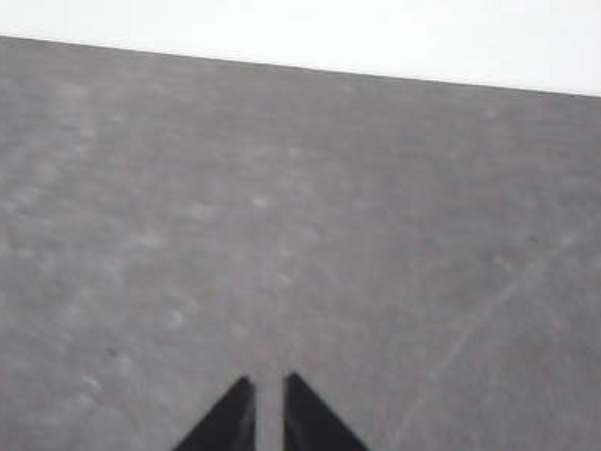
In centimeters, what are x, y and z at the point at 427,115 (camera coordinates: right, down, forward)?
(11.6, -10.1, 64.7)

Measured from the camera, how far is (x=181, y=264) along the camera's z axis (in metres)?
0.417

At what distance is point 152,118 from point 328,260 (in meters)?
0.239

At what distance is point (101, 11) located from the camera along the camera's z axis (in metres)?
0.693

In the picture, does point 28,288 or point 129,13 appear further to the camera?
point 129,13

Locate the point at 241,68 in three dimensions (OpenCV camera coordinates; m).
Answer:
(-0.060, -0.160, 0.709)

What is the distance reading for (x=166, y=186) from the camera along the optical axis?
1.622ft

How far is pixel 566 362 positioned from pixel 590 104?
40.1cm

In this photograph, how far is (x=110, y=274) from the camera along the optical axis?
0.403m

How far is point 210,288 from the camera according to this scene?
40.2cm

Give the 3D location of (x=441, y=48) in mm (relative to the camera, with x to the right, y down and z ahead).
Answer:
(136, -172, 687)

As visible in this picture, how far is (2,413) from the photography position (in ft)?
1.012

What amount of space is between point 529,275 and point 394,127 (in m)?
0.218

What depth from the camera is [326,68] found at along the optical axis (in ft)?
2.335

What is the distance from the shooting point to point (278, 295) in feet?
1.315

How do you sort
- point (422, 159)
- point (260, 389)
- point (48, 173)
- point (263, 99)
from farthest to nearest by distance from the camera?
point (263, 99), point (422, 159), point (48, 173), point (260, 389)

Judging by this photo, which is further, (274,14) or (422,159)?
(274,14)

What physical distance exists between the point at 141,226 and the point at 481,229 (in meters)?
0.230

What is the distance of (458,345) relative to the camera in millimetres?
380

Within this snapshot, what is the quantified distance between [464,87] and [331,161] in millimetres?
229

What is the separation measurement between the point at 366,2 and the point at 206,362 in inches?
17.28

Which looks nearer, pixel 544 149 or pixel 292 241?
pixel 292 241

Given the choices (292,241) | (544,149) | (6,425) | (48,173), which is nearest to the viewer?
(6,425)
